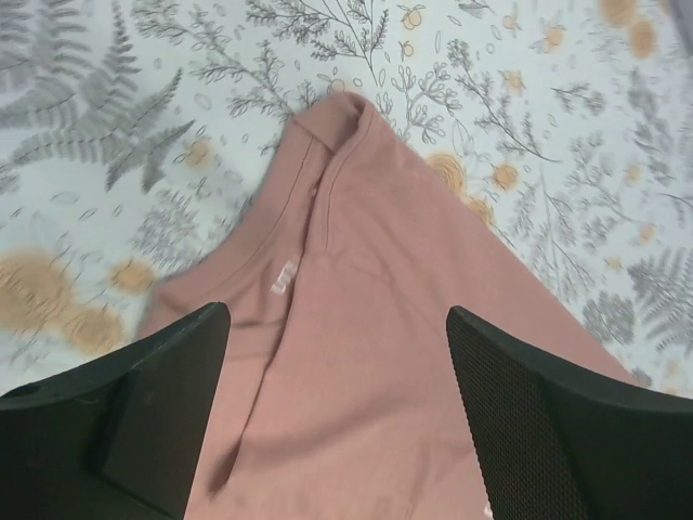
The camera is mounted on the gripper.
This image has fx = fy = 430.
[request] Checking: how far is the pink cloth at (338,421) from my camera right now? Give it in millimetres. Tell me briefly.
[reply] Maybe 306 millimeters.
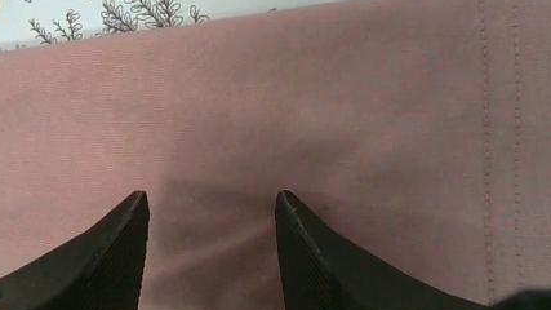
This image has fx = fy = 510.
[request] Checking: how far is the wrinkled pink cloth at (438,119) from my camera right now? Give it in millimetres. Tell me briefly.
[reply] Maybe 130 millimeters.
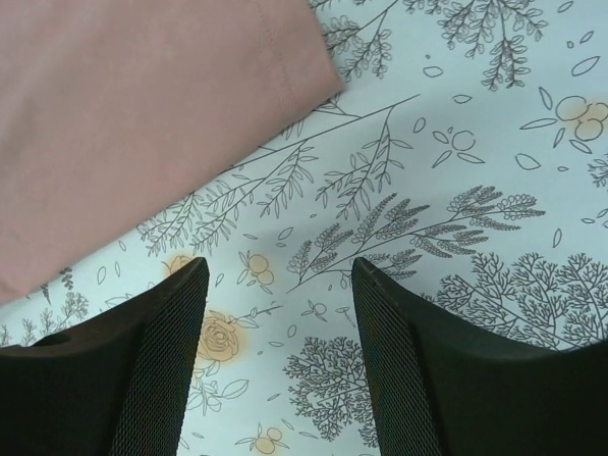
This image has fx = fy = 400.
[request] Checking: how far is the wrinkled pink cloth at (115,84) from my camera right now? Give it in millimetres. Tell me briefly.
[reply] Maybe 200 millimeters.
